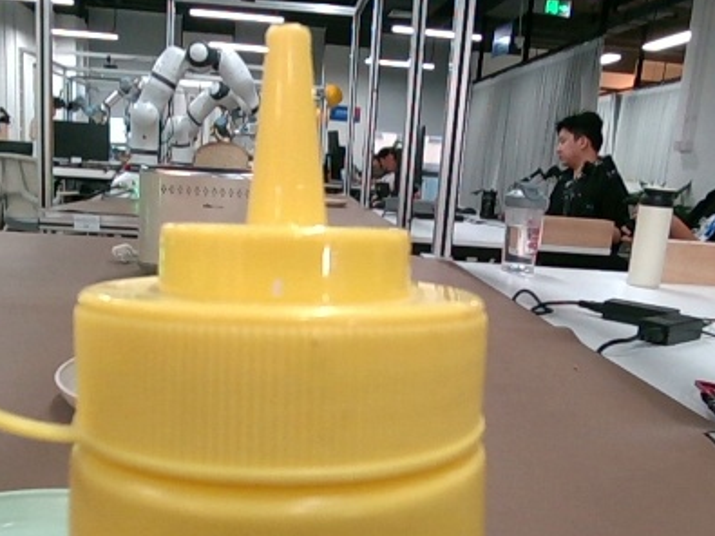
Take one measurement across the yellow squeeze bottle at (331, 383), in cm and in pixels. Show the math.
Real size ≈ 5.2 cm
Edge pixels: (79, 381), (482, 385)
Size in the image = √((482 - 79)² + (385 - 381)²) = 403 px
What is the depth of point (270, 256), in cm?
8.4
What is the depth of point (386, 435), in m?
0.082
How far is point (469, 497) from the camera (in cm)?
9.3
